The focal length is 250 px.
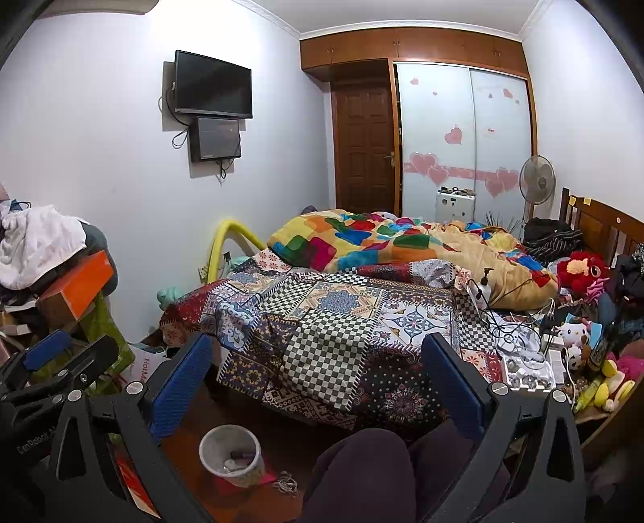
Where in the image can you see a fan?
(536, 181)

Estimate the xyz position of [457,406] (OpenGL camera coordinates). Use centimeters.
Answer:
(6.2, -6.1, -8.2)

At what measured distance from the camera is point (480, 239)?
122.5 cm

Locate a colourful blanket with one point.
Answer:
[382,241]

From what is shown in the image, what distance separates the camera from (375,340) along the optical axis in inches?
22.31

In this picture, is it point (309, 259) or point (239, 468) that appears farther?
point (309, 259)

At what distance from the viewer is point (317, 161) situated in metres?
2.898

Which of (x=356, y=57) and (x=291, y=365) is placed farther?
(x=356, y=57)

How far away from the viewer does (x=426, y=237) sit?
0.963 metres

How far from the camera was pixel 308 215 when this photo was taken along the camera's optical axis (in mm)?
1335

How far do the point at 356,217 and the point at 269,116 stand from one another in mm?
1291

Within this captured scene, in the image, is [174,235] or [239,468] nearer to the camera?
[239,468]

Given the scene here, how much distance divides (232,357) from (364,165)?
9.792 ft

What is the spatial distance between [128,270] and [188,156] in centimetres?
76.3

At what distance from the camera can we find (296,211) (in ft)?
8.528

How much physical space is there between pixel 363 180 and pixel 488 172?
1.633 meters

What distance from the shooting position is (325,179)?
3.168 metres

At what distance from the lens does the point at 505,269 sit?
0.761 m

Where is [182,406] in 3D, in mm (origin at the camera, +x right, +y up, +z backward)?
(-59, -63, -87)
